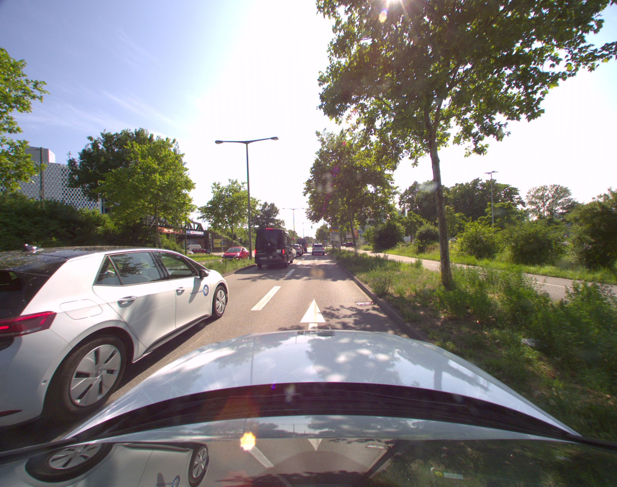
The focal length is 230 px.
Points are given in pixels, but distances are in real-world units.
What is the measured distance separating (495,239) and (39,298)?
1866 cm

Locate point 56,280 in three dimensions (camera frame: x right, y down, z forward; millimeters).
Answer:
(-2237, 332, 2012)

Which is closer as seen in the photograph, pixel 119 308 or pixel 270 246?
pixel 119 308

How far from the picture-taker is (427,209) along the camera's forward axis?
7129cm

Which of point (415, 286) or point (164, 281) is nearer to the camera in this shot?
point (164, 281)

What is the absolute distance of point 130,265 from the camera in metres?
3.05

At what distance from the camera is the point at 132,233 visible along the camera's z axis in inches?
1200

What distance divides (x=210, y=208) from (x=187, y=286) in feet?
116

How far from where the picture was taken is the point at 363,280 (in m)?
8.34

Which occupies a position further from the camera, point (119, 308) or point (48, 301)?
point (119, 308)

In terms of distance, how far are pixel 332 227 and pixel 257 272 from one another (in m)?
35.9

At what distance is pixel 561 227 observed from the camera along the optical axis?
1097cm

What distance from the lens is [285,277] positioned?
1082 cm

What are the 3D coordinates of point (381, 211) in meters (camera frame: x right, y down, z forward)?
(5.68, -2.53, 19.02)

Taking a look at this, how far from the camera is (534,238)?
11.9 meters

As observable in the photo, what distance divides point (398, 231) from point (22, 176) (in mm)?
37049

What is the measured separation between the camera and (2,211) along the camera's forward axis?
23.4 metres

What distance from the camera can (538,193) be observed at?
261 feet

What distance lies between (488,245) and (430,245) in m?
7.99

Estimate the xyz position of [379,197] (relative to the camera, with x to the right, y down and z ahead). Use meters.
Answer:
(5.85, -3.81, 20.21)

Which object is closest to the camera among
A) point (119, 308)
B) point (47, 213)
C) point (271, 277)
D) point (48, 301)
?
point (48, 301)

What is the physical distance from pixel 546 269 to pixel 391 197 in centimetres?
1370

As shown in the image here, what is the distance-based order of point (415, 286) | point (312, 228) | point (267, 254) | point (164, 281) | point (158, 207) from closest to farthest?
point (164, 281), point (415, 286), point (267, 254), point (158, 207), point (312, 228)
